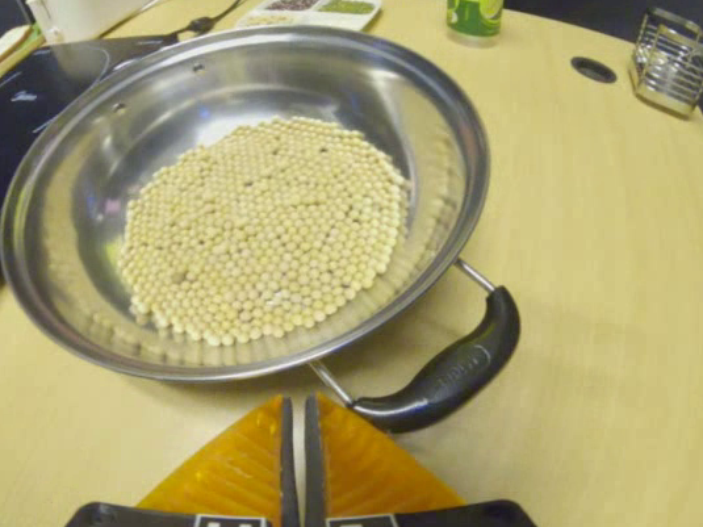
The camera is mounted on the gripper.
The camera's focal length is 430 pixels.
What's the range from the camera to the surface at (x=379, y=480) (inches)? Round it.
4 in
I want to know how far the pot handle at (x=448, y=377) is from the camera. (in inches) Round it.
6 in
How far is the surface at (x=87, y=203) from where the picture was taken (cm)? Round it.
23 cm
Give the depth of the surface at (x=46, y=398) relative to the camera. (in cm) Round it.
20 cm
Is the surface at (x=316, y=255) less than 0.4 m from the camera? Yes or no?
Yes
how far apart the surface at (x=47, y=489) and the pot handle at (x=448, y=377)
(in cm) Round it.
23 cm
